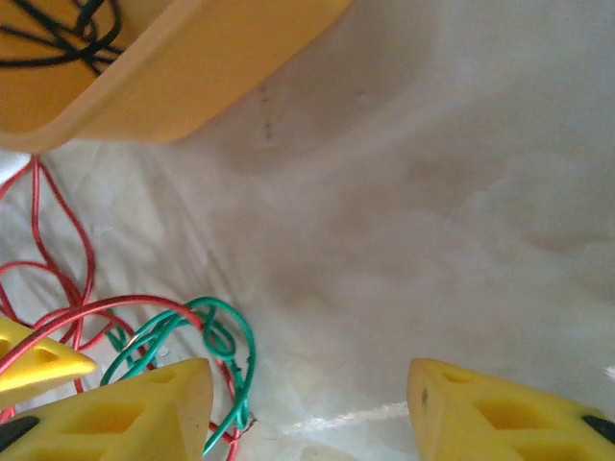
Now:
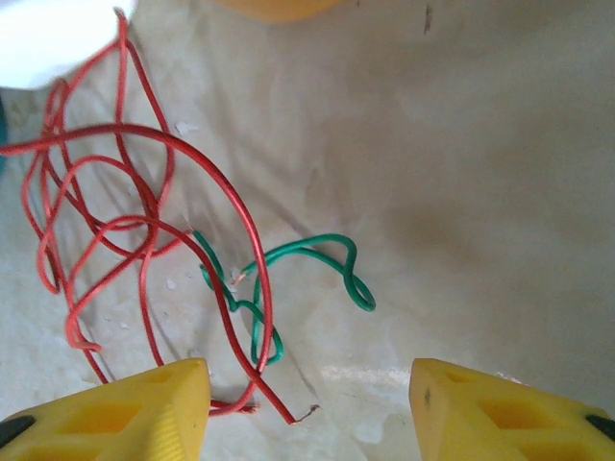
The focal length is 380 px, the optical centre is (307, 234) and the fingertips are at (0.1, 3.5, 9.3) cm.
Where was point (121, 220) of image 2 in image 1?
[48, 317]
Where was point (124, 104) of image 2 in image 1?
[43, 214]
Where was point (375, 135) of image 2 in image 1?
[247, 220]
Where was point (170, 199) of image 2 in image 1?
[94, 292]
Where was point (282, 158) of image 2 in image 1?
[181, 247]
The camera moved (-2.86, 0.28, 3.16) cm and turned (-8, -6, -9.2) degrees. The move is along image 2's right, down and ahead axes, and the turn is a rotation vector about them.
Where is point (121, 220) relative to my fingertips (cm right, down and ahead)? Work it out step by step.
In image 1: (48, 317)
Lens distortion: too large to triangulate
Depth: about 19.5 cm
Right of the camera: about -9.7 cm
Down from the camera: about -0.7 cm
Offset = (right, down, depth) - fingertips = (-9.7, -0.7, 19.5) - (0.1, 3.5, 9.3) = (-9.8, -4.2, 10.2) cm
Would the fingertips close on that exact spot? no
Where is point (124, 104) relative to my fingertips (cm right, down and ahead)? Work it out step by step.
In image 1: (43, 214)
Lens distortion: small
Corrected for the turn = (43, 214) rotated by (8, 6, 9.2) degrees = (103, 126)
Parallax in y = 126 - 104 = 22 px
Pixels from centre = 126 - 234 = -108 px
Depth = (focal length * move down - pixels from centre * move ahead) / parallax = (380 * 0.28 - (-108) * 3.16) / 22 = (106.4 - (-341.28)) / 22 = 447.68 / 22 = 20.3 cm
Right of the camera: about -9.9 cm
Down from the camera: about -7.1 cm
Offset = (right, down, depth) - fingertips = (-9.9, -7.1, 20.3) - (0.1, 3.5, 9.3) = (-10.0, -10.6, 11.0) cm
Would the fingertips close on that exact spot? no
